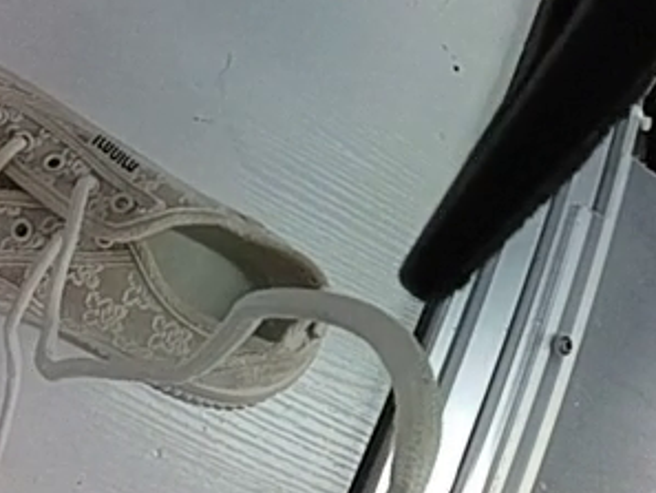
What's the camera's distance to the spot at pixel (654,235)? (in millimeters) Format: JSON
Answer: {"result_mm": 446}
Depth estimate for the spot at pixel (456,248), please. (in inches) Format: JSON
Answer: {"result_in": 2.9}
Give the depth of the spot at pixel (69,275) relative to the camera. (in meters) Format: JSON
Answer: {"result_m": 0.264}
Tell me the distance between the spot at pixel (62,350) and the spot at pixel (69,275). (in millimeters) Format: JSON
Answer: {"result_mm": 61}
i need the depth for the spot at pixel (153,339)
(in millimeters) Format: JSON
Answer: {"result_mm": 271}
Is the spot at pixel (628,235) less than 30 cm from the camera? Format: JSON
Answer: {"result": false}
